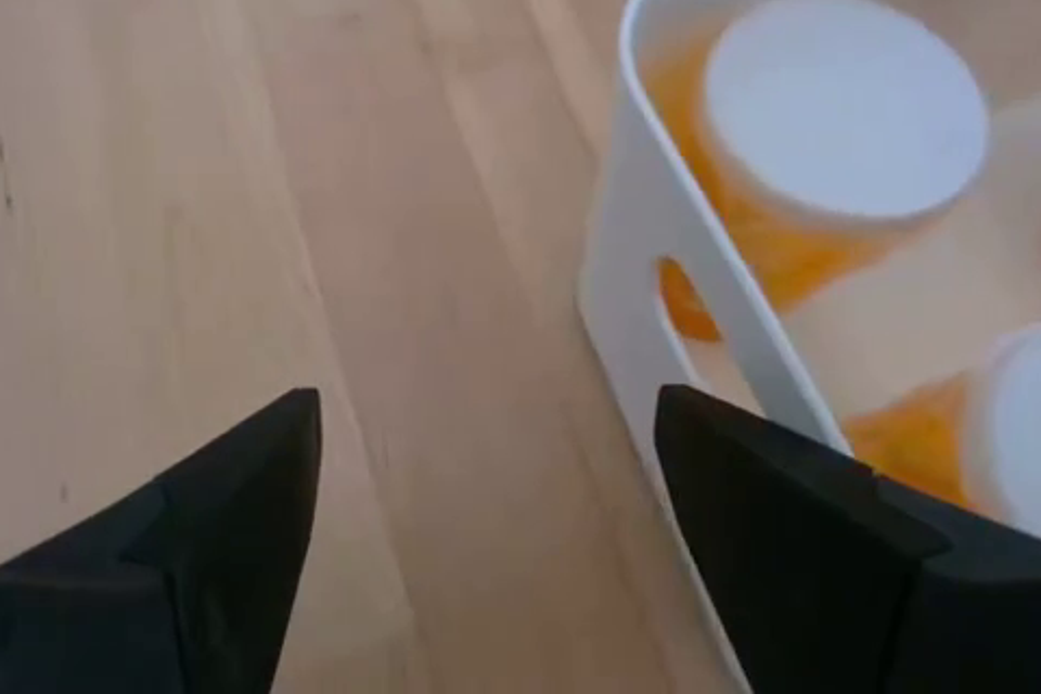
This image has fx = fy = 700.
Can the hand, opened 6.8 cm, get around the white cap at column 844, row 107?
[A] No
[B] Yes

[B] Yes

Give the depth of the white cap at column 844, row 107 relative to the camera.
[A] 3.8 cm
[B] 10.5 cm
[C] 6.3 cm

[B] 10.5 cm

